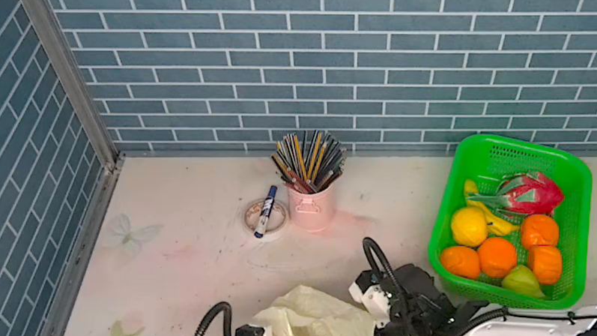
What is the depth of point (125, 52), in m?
1.063
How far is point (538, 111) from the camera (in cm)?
118.7
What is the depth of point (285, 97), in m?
1.150
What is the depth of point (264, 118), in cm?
118.7
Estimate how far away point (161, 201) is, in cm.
115.3
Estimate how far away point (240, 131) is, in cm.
122.3
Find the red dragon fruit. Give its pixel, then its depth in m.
(525, 193), 1.068 m
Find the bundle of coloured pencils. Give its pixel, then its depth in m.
(310, 163), 1.056 m
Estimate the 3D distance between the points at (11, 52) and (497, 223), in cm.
91.5
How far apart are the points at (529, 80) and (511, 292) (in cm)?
44.6
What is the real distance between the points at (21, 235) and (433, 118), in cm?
81.9
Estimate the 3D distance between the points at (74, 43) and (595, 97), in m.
1.050
